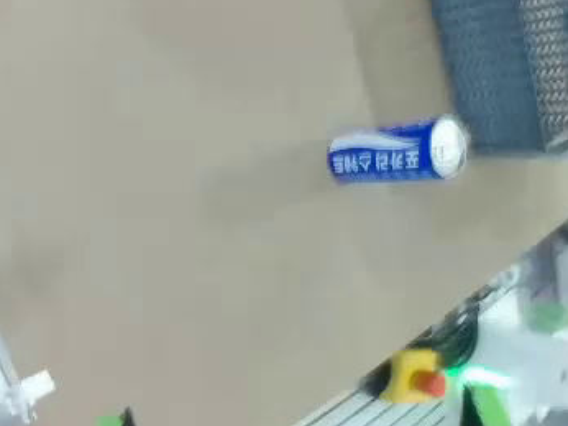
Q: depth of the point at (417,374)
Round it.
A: 79 cm
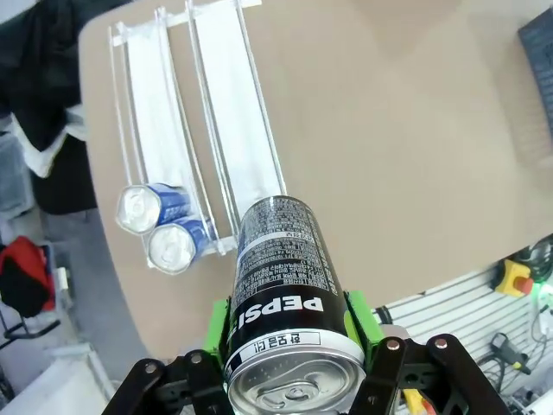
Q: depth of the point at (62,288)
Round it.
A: 121 cm
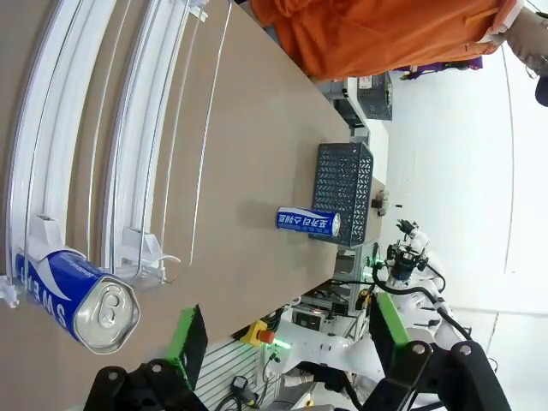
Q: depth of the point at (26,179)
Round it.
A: 21 cm
